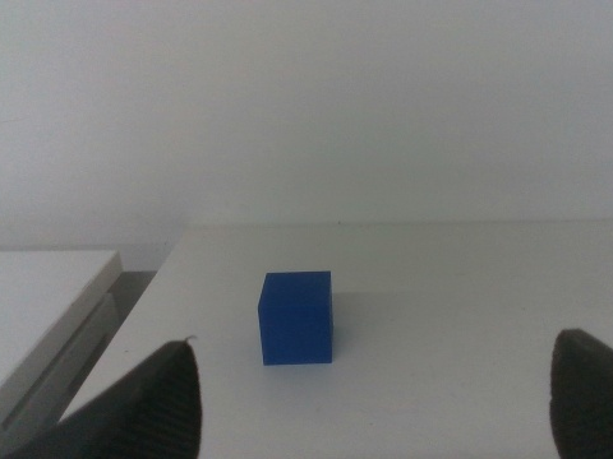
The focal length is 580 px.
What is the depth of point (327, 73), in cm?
57.8
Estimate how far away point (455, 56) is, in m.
0.570
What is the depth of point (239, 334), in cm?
46.4
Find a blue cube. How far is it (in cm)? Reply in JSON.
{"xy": [295, 311], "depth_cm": 40.5}
